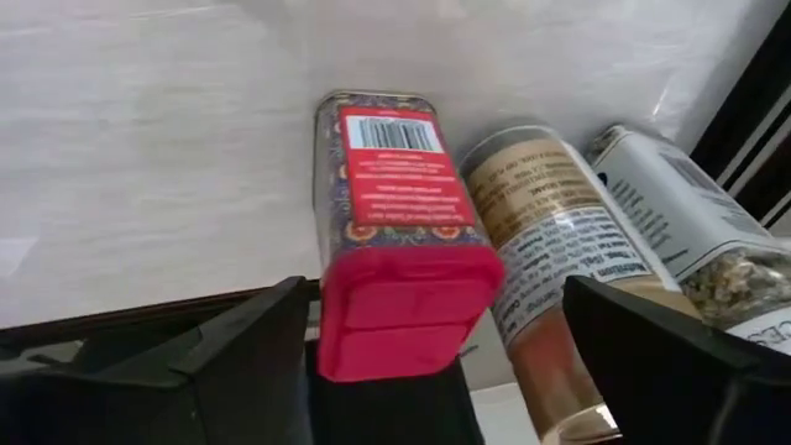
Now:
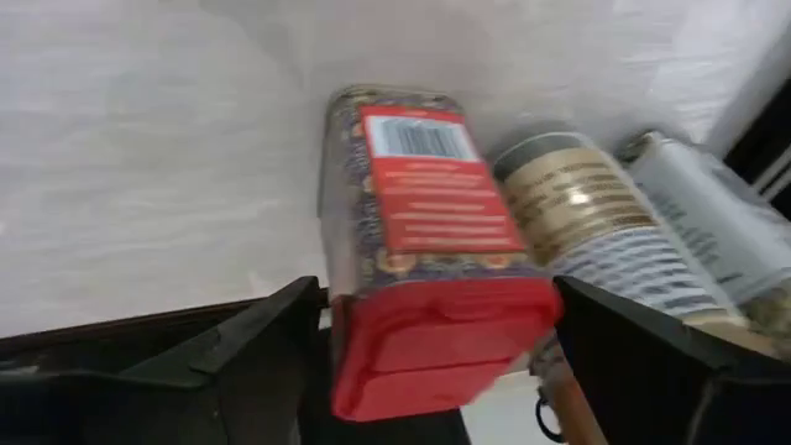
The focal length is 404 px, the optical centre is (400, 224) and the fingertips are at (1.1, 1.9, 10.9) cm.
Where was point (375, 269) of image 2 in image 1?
[343, 238]
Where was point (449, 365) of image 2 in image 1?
[415, 324]
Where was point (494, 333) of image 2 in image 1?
[447, 294]
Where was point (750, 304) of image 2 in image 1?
[695, 276]
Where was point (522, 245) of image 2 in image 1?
[472, 220]
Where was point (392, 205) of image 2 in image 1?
[361, 188]
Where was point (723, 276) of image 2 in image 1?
[673, 253]
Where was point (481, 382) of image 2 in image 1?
[449, 344]
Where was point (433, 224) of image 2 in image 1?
[395, 202]
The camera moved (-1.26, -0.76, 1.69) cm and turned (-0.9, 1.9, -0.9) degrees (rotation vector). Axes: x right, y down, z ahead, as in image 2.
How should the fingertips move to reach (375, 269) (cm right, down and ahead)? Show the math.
Match in image 1: (343, 238)
Lens distortion: small
Corrected for the turn = (343, 238) rotated by (0.9, -1.9, 0.9) degrees = (329, 231)
Parallax in x = 329 - 375 = -46 px
Pixels from centre = 329 - 400 = -71 px
Depth = (focal length × move right - pixels from centre × move ahead) / parallax = (404 × (-1.26) - (-71) × 1.69) / (-46) = (-509.04 - (-119.99)) / (-46) = -389.05 / (-46) = 8.5 cm
Right of the camera = (x - centre x) × depth / focal length = (375 - 400) × 8.5 / 404 = -0.5 cm
Down from the camera = (y - centre y) × depth / focal length = (269 - 224) × 8.5 / 404 = 0.9 cm
Offset = (right, down, depth) - fingertips = (-0.5, 0.9, 8.5) - (1.1, 1.9, 10.9) = (-1.6, -1.0, -2.4) cm
Between the fingers? maybe
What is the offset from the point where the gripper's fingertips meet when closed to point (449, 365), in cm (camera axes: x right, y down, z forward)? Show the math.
Match in image 1: (415, 324)
Lens distortion: small
Corrected for the turn = (415, 324) rotated by (0.9, -1.9, 0.9) degrees = (400, 317)
Parallax in x = 400 - 449 = -49 px
Pixels from centre = 400 - 400 = 0 px
Depth = (focal length × move right - pixels from centre × move ahead) / parallax = (404 × (-1.26) - 0 × 1.69) / (-49) = (-509.04 - 0) / (-49) = -509.04 / (-49) = 10.4 cm
Right of the camera = (x - centre x) × depth / focal length = (449 - 400) × 10.4 / 404 = 1.3 cm
Down from the camera = (y - centre y) × depth / focal length = (365 - 224) × 10.4 / 404 = 3.6 cm
Offset = (right, down, depth) - fingertips = (1.3, 3.6, 10.4) - (1.1, 1.9, 10.9) = (0.2, 1.7, -0.5) cm
Between the fingers? maybe
